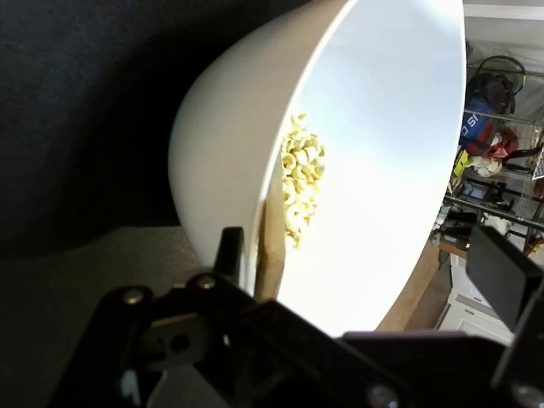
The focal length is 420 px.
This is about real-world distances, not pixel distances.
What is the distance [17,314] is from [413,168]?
0.350 meters

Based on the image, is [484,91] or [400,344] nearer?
[400,344]

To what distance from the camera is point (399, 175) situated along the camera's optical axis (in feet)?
1.345

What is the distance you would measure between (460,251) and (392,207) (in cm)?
314.3

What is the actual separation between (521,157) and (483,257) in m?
2.531

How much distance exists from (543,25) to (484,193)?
1.208m

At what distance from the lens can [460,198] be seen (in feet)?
9.841

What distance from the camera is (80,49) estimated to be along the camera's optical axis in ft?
0.863

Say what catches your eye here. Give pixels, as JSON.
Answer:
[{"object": "handle", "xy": [272, 243]}]

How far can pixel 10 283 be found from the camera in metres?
0.276

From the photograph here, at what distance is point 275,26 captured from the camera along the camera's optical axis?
23.8 centimetres

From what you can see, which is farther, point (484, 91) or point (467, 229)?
point (467, 229)

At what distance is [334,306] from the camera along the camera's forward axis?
1.290 feet

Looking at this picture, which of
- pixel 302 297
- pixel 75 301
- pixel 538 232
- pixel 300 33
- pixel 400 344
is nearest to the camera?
pixel 400 344

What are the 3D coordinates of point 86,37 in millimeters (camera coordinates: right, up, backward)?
(-116, 105, -264)

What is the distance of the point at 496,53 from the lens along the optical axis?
225.3 centimetres

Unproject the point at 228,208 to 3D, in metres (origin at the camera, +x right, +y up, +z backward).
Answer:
(-0.021, -0.002, -0.208)

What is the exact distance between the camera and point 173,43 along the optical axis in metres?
0.310
